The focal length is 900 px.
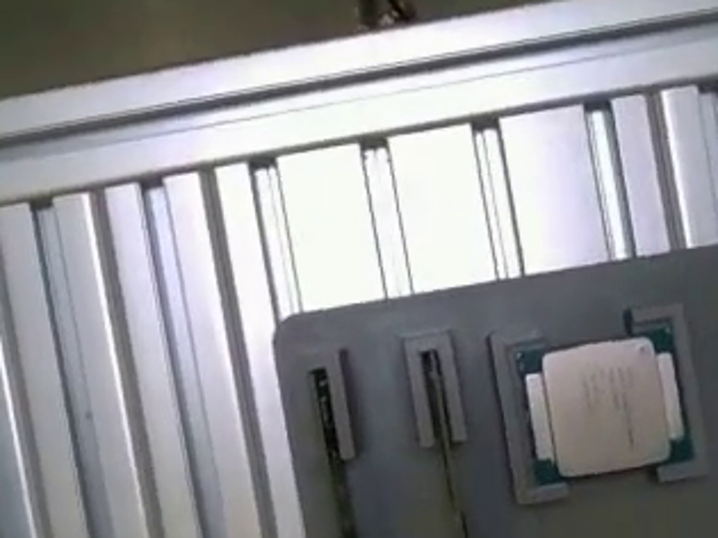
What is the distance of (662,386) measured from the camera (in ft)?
0.946

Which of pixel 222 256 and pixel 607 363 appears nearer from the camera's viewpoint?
pixel 607 363

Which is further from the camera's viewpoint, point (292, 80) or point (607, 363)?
point (292, 80)

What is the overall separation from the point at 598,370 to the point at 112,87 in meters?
0.193

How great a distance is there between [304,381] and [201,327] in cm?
4.2

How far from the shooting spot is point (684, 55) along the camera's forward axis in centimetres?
31.8

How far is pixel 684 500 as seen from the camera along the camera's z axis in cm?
29.6

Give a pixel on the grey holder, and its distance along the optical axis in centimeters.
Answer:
[694, 299], 30.3 centimeters

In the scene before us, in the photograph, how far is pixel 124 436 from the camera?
0.315 metres

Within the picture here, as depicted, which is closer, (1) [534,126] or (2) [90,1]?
(1) [534,126]

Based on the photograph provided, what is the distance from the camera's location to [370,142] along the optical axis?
32.3cm

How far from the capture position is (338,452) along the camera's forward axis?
287mm

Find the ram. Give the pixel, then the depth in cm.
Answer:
(454, 507), 29.9 cm

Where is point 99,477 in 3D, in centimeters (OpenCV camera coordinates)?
(-9.2, 7.4, 31.6)

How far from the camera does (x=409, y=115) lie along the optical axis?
320 mm

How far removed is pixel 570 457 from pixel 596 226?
8.1 centimetres

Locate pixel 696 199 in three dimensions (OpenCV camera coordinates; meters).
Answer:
(0.118, -0.024, 0.313)

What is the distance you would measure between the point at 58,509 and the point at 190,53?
96.3 centimetres

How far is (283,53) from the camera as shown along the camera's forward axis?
323 millimetres
